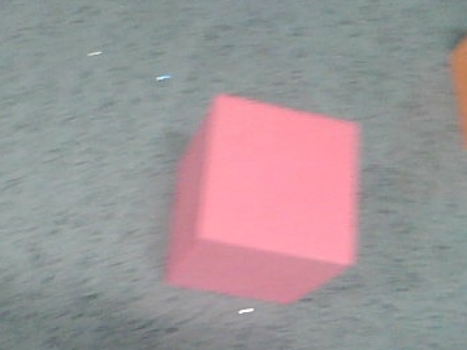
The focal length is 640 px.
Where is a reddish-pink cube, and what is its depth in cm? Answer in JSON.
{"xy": [267, 182], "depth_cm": 23.9}
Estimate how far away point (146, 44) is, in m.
0.321
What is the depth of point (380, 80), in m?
0.347
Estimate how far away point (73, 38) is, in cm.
31.3
